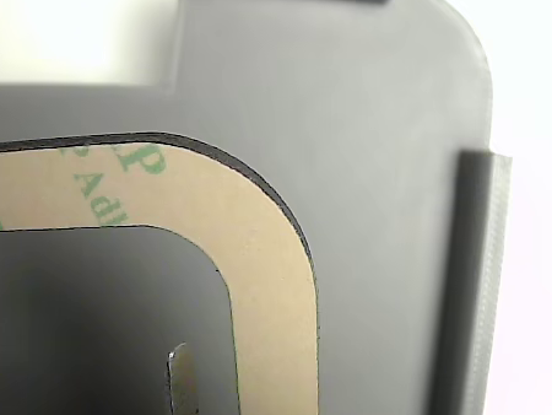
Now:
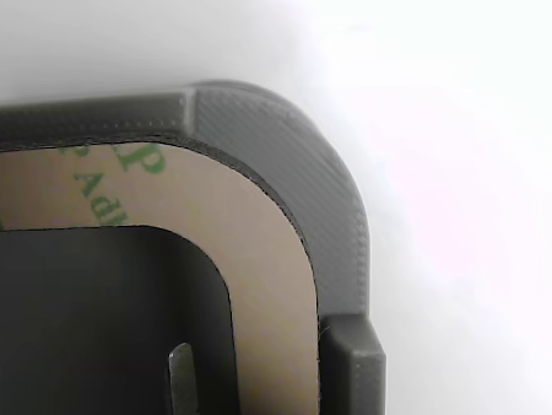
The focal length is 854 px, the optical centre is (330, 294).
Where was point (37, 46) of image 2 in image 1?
out of view
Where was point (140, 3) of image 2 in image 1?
out of view
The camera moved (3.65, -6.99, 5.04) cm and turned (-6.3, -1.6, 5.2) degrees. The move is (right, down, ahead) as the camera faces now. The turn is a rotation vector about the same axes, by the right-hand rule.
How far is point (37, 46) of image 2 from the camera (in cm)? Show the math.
Same point in image 1: out of view, so can't triangulate
Depth by eye ~ 19.3 cm
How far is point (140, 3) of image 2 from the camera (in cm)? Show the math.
Same point in image 1: out of view, so can't triangulate
Depth by eye ~ 19.3 cm
